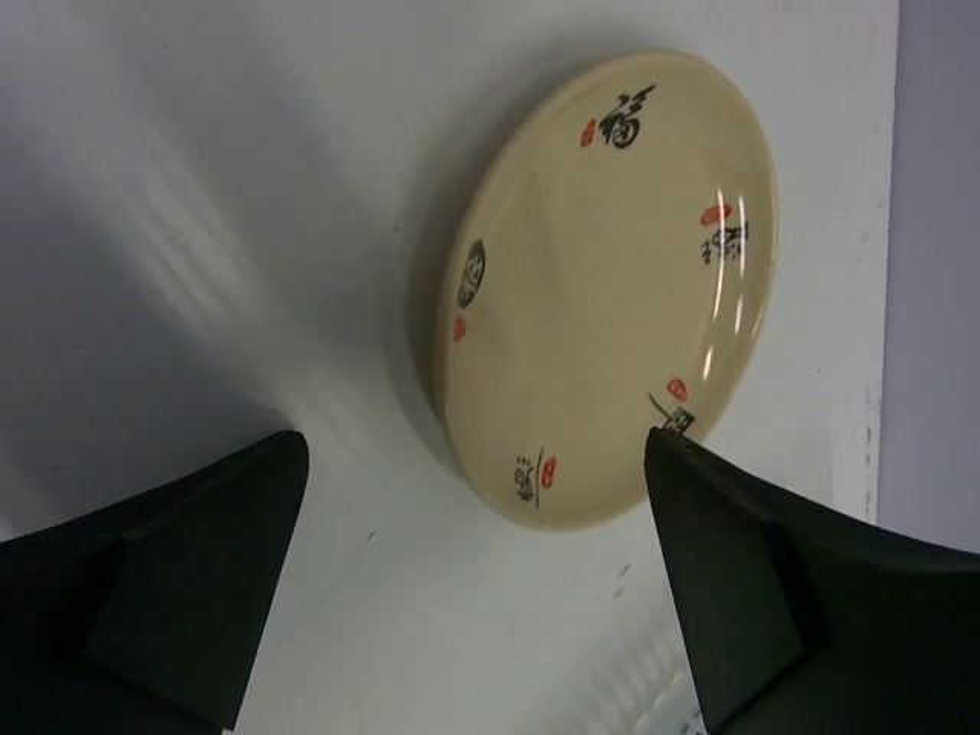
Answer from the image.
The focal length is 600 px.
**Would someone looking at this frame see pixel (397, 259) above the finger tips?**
Yes.

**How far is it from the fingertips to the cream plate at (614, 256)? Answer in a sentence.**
The cream plate at (614, 256) is 7.5 cm away.

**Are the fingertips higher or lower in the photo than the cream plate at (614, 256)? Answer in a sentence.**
In the photo, the fingertips appear lower than the cream plate at (614, 256).

